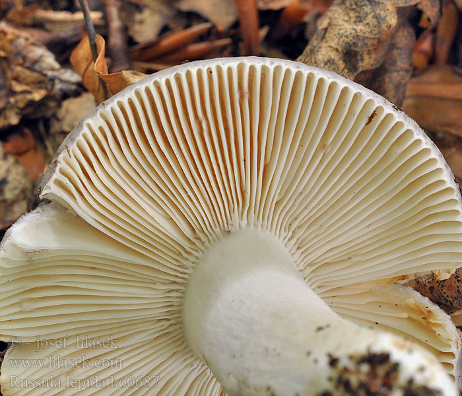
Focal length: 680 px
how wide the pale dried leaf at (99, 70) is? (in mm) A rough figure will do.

13 mm.

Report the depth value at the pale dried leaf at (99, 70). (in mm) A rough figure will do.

133 mm.

